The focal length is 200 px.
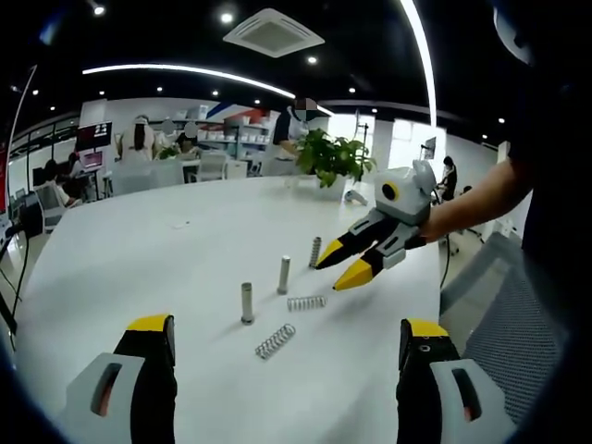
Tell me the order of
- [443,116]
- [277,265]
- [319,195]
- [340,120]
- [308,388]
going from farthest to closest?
[340,120] > [443,116] > [319,195] > [277,265] > [308,388]

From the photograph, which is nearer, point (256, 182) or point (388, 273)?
point (388, 273)

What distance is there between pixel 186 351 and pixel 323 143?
899 mm

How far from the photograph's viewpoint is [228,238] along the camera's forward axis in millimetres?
425

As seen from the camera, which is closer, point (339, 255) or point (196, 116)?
point (339, 255)

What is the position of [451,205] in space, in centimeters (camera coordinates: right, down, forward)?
(24.5, -3.7, 22.7)

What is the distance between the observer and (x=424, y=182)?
19.4 centimetres

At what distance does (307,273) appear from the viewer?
333 millimetres

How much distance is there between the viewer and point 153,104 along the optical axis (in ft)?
10.276

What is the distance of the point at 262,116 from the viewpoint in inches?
194.19

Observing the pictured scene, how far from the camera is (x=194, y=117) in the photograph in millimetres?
3939

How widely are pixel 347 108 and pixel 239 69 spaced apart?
3305mm

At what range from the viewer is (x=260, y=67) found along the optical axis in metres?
3.212

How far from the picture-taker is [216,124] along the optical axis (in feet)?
14.035

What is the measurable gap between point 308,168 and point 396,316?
80.2 centimetres

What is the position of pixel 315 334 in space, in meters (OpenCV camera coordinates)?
(0.027, 0.125, 0.209)

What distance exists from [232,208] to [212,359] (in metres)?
0.534

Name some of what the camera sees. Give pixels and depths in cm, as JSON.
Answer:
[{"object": "potted plant", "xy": [333, 160], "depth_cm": 83.9}]
